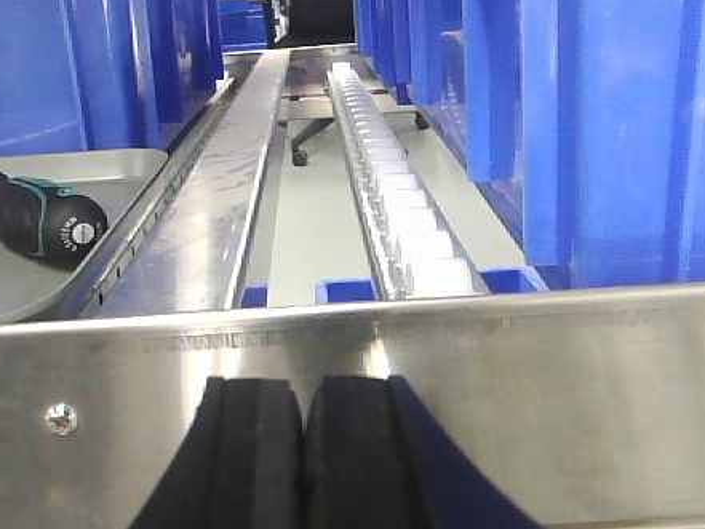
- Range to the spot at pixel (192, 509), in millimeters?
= 81
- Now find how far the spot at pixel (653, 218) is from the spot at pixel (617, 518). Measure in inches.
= 3.5
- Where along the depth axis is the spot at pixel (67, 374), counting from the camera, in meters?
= 0.206
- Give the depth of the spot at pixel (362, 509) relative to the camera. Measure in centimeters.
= 8.1
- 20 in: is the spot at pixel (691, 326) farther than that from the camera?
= nope
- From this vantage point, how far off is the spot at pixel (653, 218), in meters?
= 0.246
